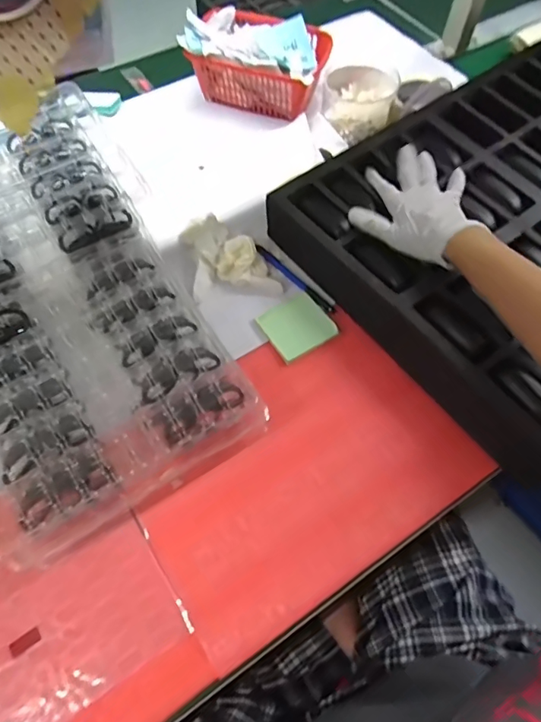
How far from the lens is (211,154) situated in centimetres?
75.9

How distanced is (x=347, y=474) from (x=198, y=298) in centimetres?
27.8

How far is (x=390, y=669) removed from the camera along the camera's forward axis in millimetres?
522

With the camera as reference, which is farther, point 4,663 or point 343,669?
point 343,669

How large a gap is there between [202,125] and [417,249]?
1.537ft

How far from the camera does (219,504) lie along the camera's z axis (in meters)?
0.475

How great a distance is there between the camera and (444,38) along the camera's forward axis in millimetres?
1002

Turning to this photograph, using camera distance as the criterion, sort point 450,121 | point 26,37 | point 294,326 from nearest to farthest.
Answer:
point 26,37 < point 294,326 < point 450,121

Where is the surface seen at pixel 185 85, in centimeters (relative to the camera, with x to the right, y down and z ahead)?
(-15.2, -49.1, 85.1)

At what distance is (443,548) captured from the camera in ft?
2.019

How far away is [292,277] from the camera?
2.024 ft

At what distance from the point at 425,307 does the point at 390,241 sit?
0.091 m

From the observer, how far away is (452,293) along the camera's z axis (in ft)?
1.701

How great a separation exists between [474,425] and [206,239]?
396mm

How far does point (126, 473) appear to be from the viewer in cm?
43.2

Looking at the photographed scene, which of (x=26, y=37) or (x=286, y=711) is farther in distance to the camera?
(x=286, y=711)

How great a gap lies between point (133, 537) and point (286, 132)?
651 millimetres

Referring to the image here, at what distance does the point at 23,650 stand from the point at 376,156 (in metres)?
0.672

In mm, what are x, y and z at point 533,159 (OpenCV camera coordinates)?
(353, -269, 640)

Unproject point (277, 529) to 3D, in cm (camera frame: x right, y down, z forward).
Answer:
(0.7, 16.5, 46.9)

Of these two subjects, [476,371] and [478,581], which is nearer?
[476,371]

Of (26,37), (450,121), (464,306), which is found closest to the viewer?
(26,37)

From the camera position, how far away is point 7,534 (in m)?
0.406
